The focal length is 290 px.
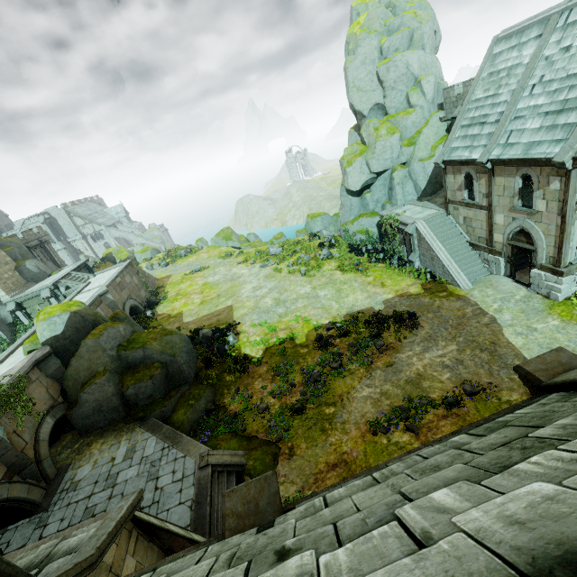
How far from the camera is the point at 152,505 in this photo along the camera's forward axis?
39.1ft

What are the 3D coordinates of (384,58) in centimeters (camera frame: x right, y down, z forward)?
(853, -2047, 2564)

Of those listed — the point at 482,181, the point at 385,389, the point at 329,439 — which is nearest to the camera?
the point at 329,439

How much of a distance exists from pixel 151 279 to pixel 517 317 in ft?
124

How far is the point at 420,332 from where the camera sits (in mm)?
17141

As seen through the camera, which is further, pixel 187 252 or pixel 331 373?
pixel 187 252

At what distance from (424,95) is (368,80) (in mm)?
5516

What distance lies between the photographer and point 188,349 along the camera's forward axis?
1891 cm

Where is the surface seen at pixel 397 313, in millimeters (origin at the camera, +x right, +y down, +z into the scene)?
(7149, 1631, 18984)

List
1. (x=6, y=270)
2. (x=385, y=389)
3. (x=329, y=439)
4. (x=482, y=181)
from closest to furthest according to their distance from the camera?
1. (x=329, y=439)
2. (x=385, y=389)
3. (x=482, y=181)
4. (x=6, y=270)

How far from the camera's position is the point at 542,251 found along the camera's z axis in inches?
622

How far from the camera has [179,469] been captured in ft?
42.6

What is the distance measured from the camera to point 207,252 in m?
44.0

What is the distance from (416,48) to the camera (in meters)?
24.8

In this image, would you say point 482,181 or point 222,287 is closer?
point 482,181

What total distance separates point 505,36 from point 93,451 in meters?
33.5

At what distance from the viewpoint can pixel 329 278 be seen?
25016 mm

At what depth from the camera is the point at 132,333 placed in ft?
62.1

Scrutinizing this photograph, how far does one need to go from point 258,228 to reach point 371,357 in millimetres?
66139

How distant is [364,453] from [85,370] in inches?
628

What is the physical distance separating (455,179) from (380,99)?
1258 centimetres

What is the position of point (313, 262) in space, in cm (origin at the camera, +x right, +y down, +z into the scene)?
(242, -251, 2814)

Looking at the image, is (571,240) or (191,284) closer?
(571,240)
